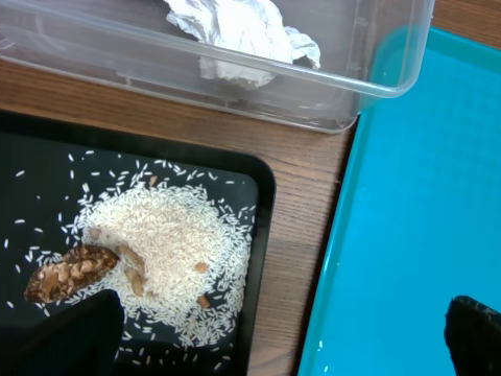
Prompt: Tell me whether the black tray near (5, 142) sits left of the fingers. Write 1 for yes and 0 for no.
Response: 1

Prompt: How far in front of the end effector tip, along its axis, is the black tray near (5, 142)?
Response: 186 mm

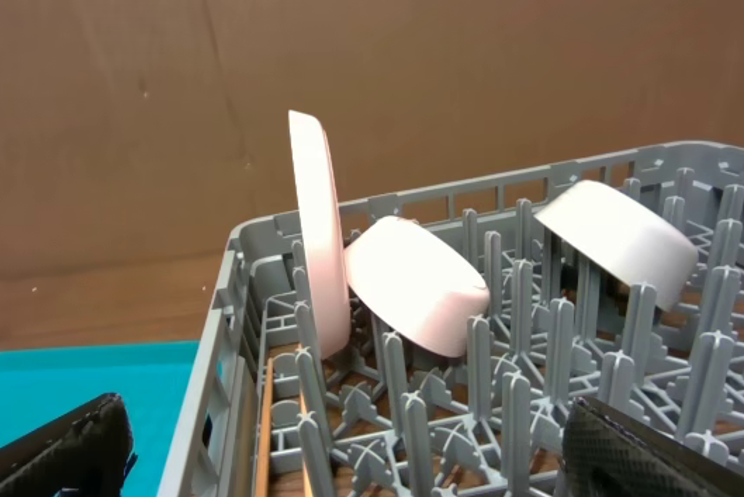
Prompt: Tell me whether the grey rack near (716, 394) sits left of the fingers. Write 1 for yes and 0 for no.
Response: 0

Prompt: How far in front of the end effector tip, along its axis, is the grey rack near (716, 394)?
Response: 114 mm

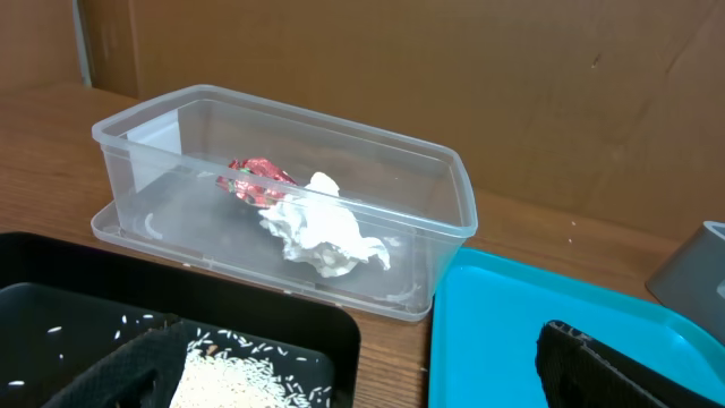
Prompt: Tell me whether the black tray near (74, 287) sits left of the fingers. Write 1 for yes and 0 for no.
Response: 1

Prompt: How far in front of the end effector tip, along its axis, is the black tray near (74, 287)?
Response: 144 mm

